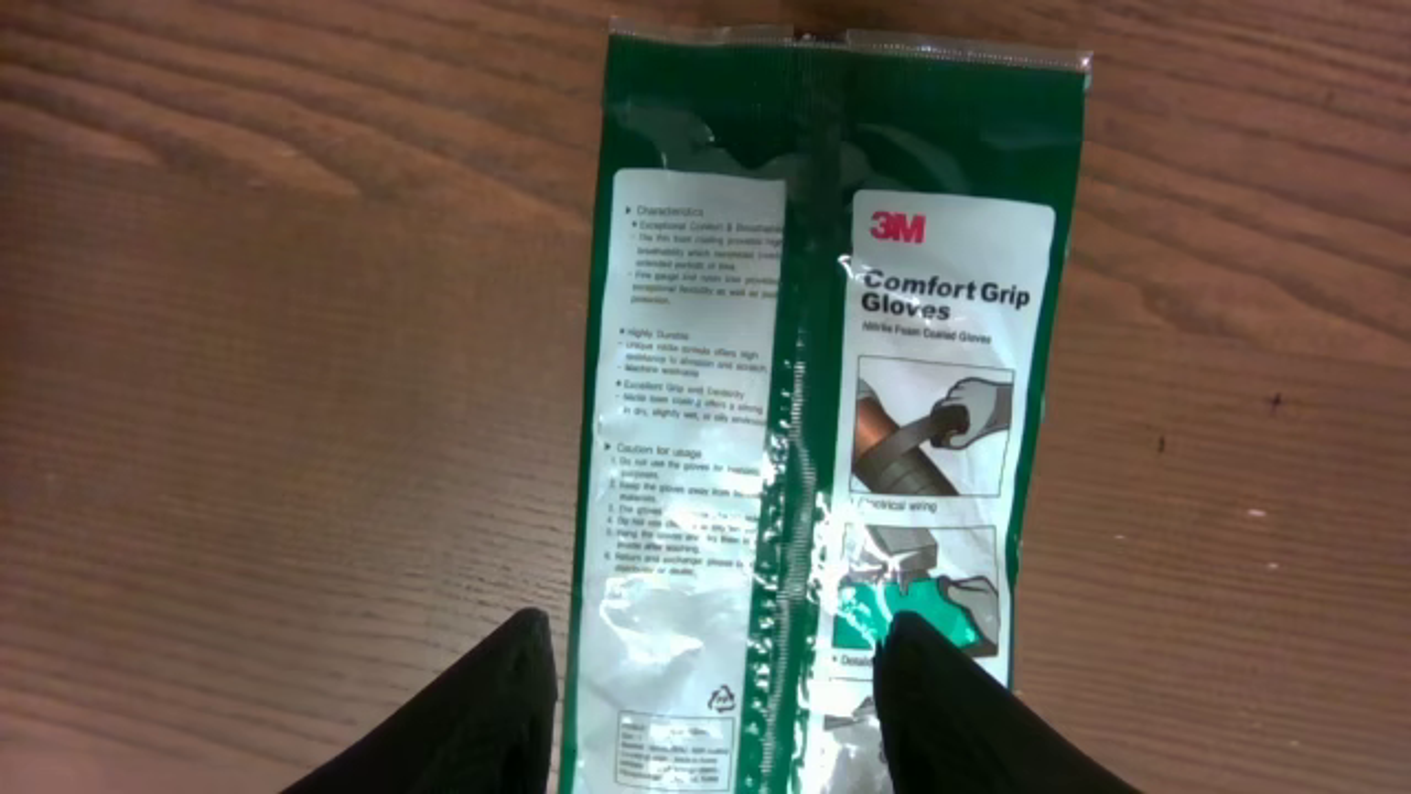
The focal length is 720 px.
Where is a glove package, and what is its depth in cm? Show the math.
Location: (841, 175)
Opposite edges: (584, 403), (1035, 435)
Span in pixels = √((1035 − 584)² + (435 − 403)²) = 452 px
Actual span ≈ 13.5 cm
Depth = focal length × actual span ÷ span in pixels = 720 × 13.5 ÷ 452 = 21.5 cm
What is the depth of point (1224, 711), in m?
0.226
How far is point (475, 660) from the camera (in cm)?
7.7
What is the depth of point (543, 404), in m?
0.217
